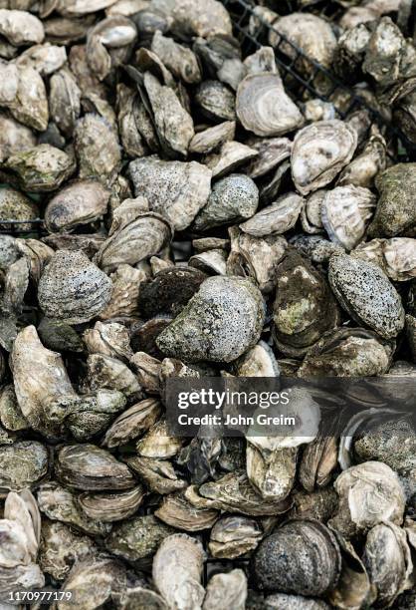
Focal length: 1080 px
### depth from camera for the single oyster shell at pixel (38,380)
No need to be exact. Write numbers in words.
eight hundred forty-one millimetres

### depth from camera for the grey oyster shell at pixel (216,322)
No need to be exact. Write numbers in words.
eight hundred thirty-seven millimetres

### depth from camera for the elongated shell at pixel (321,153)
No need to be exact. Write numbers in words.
nine hundred nineteen millimetres

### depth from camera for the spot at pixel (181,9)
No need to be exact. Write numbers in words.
nine hundred ninety-three millimetres

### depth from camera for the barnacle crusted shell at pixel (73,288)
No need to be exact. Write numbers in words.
eight hundred fifty-two millimetres

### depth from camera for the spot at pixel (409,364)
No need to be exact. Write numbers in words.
eight hundred sixty millimetres

